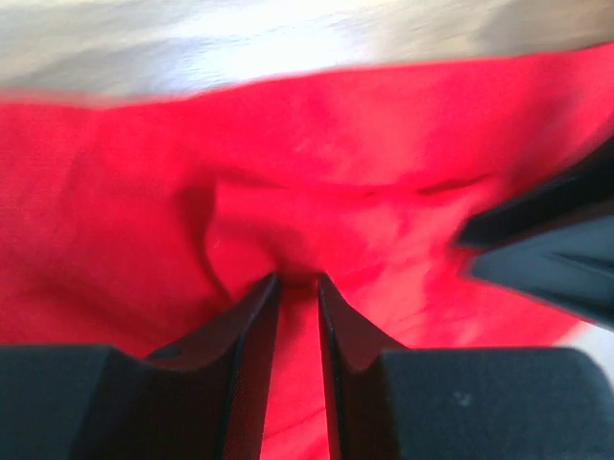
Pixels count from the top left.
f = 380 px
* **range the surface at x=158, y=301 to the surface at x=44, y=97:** 69 millimeters
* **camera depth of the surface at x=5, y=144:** 96 millimeters
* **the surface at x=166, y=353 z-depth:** 73 millimeters
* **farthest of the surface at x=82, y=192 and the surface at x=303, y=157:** The surface at x=303, y=157
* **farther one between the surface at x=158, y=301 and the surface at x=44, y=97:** The surface at x=158, y=301
